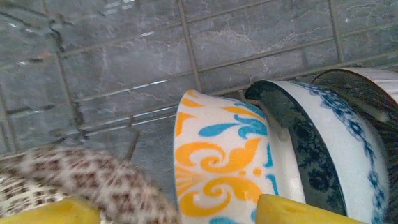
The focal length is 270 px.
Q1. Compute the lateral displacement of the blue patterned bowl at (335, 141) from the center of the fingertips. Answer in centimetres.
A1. Right by 7 cm

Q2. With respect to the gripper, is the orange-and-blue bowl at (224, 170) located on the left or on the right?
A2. Right

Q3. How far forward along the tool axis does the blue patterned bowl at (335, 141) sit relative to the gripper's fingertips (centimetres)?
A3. Roughly 3 cm

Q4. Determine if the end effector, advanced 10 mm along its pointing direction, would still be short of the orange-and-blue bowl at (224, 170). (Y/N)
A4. Y

